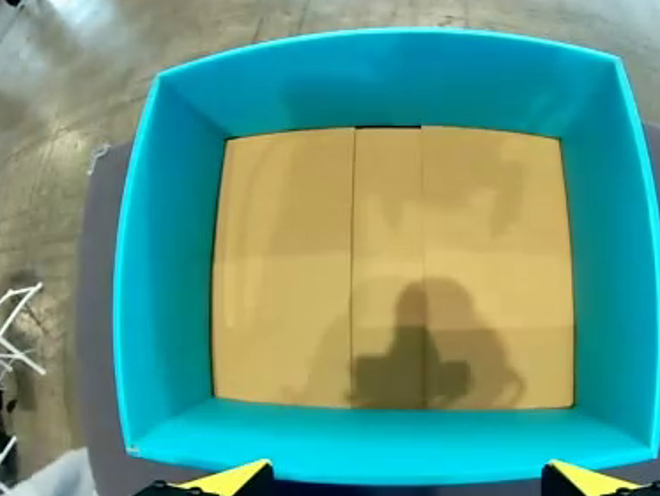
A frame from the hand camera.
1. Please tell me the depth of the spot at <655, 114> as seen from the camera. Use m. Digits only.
1.012
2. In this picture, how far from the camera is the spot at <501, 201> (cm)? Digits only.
32.9
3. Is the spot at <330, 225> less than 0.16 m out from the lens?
No
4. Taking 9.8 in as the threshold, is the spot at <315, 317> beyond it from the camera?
Yes
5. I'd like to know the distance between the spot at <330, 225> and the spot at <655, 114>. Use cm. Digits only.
151.4
